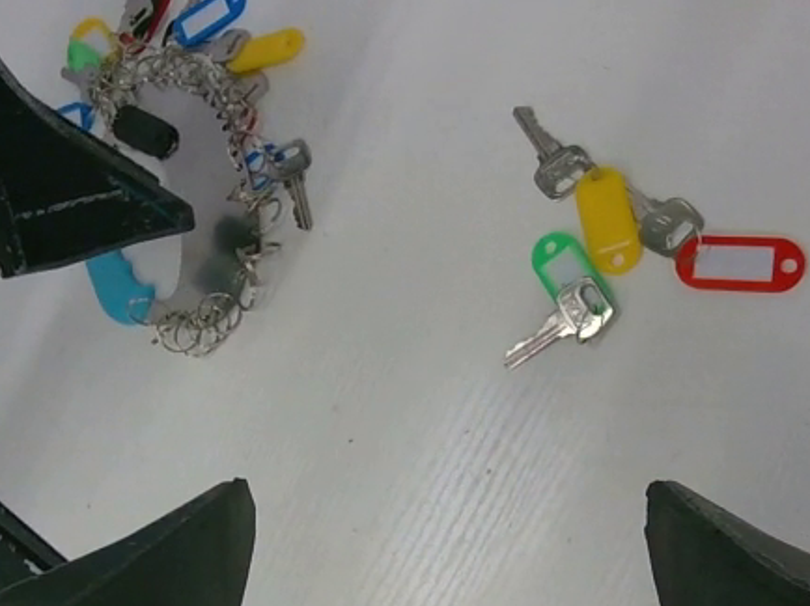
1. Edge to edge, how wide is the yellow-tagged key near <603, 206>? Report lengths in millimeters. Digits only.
21
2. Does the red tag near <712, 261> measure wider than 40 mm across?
No.
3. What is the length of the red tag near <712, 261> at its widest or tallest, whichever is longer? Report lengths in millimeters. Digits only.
48
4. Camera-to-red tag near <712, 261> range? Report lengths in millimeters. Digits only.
294
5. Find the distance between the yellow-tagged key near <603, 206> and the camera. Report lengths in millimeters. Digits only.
311
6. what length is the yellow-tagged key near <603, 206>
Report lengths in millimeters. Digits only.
47
